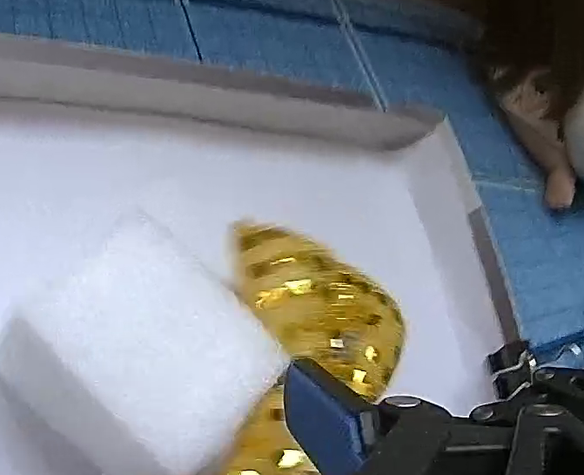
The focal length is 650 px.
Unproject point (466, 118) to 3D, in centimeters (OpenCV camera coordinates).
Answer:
(11.4, -7.3, 40.4)

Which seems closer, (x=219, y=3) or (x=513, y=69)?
(x=219, y=3)

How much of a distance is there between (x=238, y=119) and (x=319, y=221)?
0.057m

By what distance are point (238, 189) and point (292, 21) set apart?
134mm

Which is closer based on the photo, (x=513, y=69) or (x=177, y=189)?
(x=177, y=189)

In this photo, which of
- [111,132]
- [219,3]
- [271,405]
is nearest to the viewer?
[271,405]

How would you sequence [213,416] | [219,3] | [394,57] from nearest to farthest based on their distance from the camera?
[213,416], [219,3], [394,57]

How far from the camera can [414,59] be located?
15.89 inches

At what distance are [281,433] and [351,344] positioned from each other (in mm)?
44

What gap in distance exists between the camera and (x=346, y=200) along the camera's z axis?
302 mm

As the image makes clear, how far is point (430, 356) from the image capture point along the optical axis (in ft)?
0.942

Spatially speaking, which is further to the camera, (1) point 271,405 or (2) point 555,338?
(2) point 555,338

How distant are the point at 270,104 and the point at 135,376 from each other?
0.155 meters

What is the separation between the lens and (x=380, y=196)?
0.315 meters

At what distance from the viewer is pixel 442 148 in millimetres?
321

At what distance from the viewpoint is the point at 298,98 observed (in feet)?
0.917

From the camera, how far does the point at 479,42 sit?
1.412 feet

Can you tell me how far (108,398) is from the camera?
149 mm

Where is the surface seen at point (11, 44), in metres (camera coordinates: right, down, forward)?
(-0.095, -0.068, 0.204)

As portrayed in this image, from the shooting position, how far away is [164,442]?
153mm

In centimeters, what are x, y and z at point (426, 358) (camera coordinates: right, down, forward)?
(6.2, 5.3, 28.6)

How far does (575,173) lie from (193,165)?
299 mm

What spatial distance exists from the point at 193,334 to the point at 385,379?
85mm
